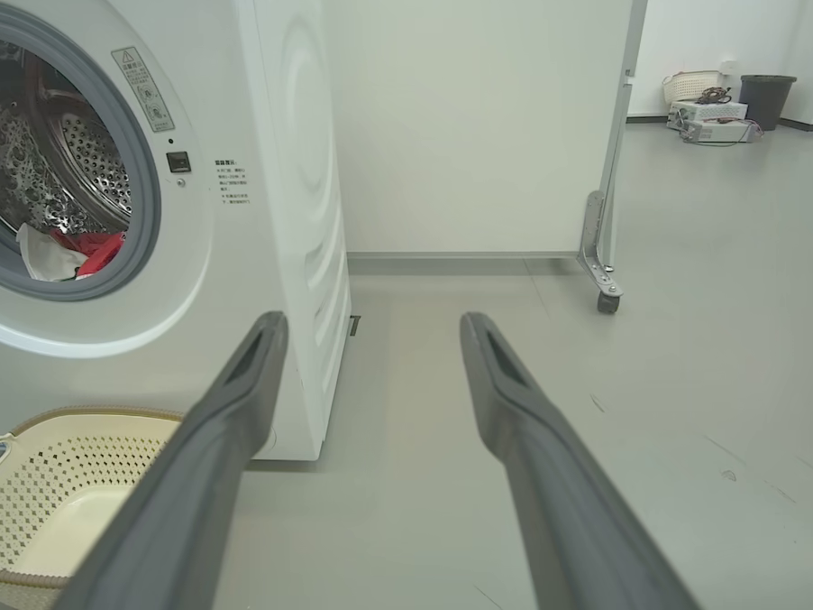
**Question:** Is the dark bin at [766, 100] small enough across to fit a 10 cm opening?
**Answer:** nope

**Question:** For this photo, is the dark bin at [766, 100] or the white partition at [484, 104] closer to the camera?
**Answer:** the white partition

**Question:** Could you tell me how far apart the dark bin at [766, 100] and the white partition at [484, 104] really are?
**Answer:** 2.375 m

